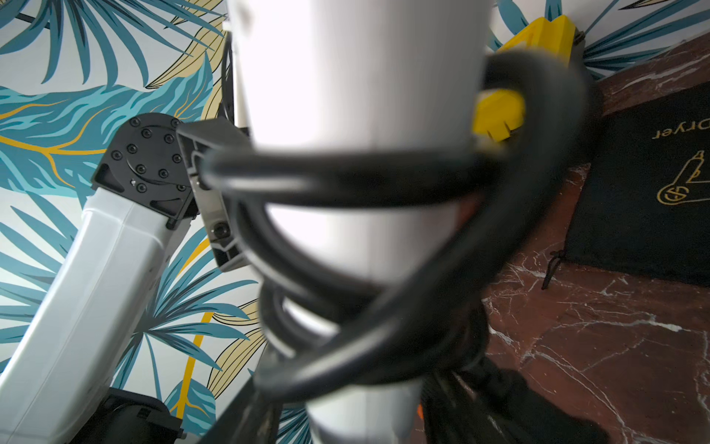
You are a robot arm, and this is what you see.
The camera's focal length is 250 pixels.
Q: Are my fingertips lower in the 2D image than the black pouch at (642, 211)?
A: yes
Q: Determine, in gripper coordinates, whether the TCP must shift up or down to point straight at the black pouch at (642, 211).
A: down
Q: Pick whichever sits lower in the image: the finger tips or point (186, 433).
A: point (186, 433)
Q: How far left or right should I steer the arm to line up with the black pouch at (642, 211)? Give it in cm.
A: 35.9 cm right
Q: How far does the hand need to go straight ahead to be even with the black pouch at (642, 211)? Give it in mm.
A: about 218 mm
